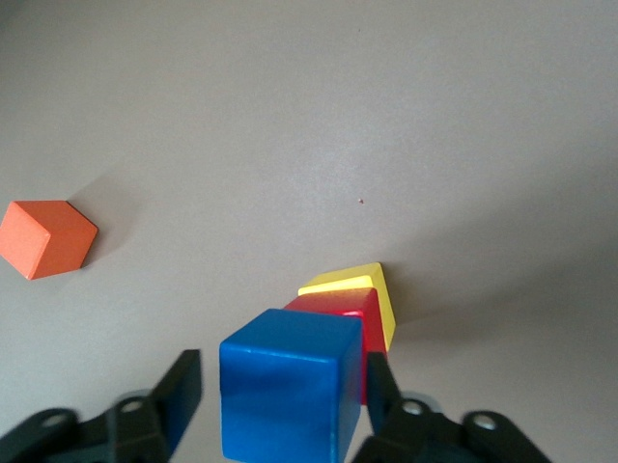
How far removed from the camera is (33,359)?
0.387 metres

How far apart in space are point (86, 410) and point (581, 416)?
427 millimetres

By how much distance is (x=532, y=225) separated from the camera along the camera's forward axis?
0.239 meters

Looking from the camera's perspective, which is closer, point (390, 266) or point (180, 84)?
point (390, 266)

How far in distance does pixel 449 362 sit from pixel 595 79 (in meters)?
0.201

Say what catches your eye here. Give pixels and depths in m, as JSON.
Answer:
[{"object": "yellow block", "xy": [359, 285], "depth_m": 0.221}, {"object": "red block", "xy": [339, 310], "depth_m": 0.178}, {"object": "blue block", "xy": [291, 395], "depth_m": 0.131}]

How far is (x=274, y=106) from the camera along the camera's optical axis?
28.2 cm

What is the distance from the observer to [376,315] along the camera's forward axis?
194 mm

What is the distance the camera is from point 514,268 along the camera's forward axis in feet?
0.804

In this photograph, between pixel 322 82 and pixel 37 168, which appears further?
pixel 37 168

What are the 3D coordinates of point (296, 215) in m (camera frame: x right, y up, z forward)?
(-0.011, 0.013, 0.285)

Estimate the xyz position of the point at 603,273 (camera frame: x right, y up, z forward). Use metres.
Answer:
(0.181, -0.025, 0.230)

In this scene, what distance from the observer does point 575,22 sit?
0.222 meters

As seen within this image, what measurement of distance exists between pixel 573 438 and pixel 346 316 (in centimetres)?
20.0

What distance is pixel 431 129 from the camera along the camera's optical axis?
25.2 cm

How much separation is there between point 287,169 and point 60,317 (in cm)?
28.1

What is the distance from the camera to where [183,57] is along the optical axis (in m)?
0.301

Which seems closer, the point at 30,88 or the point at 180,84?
the point at 180,84
